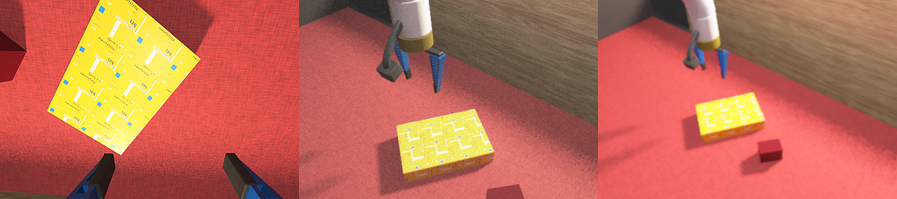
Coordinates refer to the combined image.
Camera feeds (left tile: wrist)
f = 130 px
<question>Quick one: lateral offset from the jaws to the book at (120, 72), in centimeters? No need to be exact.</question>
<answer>Left: 6 centimeters.</answer>
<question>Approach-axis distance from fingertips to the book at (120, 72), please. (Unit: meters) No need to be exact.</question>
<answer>0.11 meters.</answer>
